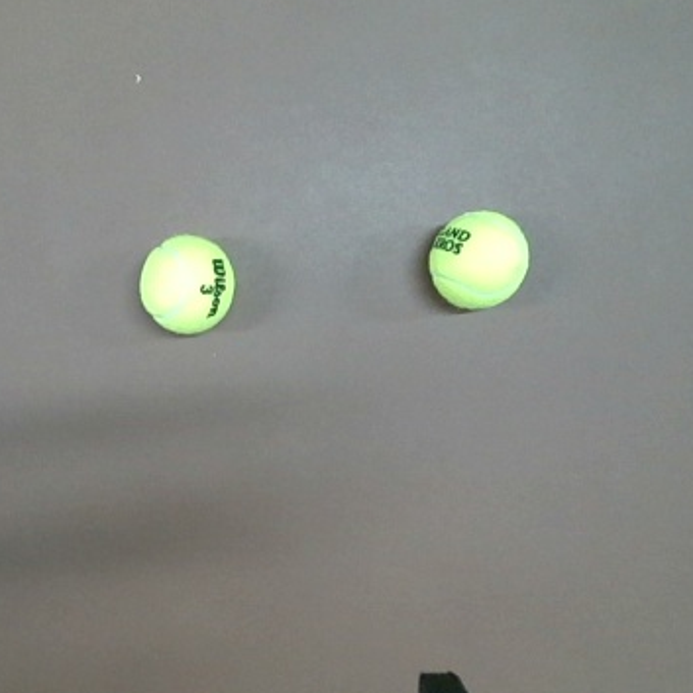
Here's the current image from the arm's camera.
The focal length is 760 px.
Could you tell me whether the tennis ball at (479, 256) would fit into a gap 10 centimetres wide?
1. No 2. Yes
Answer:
2.
